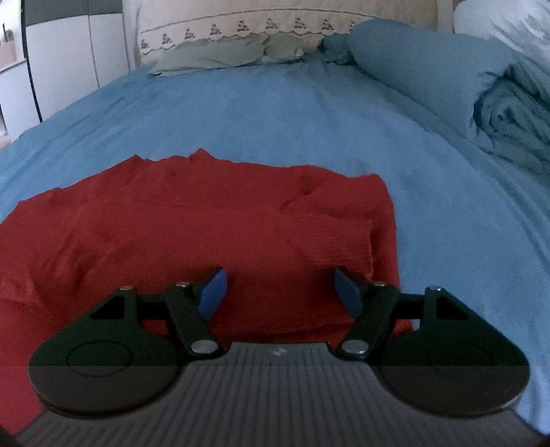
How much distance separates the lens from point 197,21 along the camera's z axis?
95.4 centimetres

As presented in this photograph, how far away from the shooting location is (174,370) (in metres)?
0.050

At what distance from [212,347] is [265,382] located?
0.018 meters

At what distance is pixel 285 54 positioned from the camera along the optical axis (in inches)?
41.62

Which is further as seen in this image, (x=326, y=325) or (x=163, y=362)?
(x=326, y=325)

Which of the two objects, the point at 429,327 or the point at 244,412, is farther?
the point at 429,327

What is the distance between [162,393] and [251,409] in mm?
20

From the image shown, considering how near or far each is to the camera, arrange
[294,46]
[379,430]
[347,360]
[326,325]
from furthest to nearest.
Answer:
[294,46], [326,325], [347,360], [379,430]

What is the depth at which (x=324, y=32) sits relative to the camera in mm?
1000

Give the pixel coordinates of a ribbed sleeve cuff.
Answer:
(358,241)

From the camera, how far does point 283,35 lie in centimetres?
101.1

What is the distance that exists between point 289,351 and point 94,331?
0.192 ft

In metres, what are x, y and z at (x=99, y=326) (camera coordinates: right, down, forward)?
(-0.056, 0.030, 0.060)

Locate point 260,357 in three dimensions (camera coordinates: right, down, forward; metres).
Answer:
(-0.005, 0.032, 0.059)

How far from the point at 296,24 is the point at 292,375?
1.410m

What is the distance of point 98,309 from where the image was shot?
72 millimetres

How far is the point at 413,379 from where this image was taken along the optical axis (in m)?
0.046

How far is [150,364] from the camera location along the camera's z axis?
0.050m
